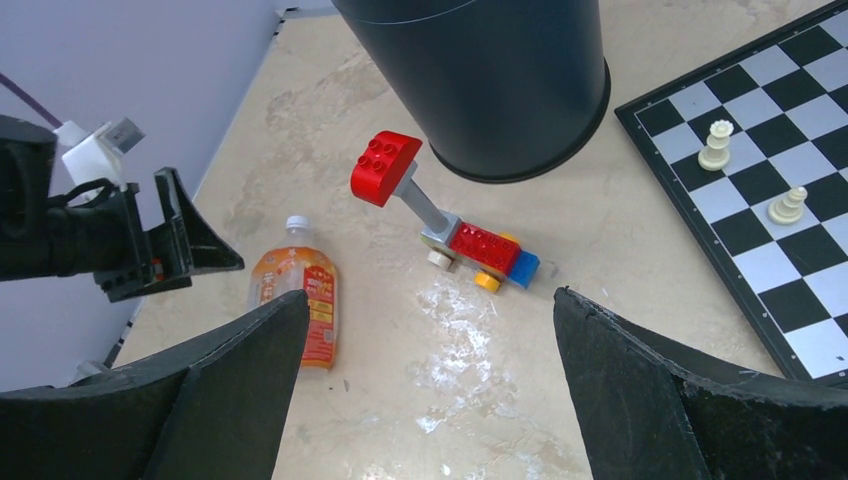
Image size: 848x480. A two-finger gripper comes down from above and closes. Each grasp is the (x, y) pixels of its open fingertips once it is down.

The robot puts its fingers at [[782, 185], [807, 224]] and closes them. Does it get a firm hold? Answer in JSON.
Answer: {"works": true}

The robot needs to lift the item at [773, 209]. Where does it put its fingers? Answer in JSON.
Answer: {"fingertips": [[748, 197], [823, 225]]}

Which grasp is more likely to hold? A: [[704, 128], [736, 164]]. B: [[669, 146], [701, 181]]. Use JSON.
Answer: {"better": "A", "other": "misses"}

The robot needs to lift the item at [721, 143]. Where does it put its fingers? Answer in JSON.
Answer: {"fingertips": [[693, 165], [745, 135]]}

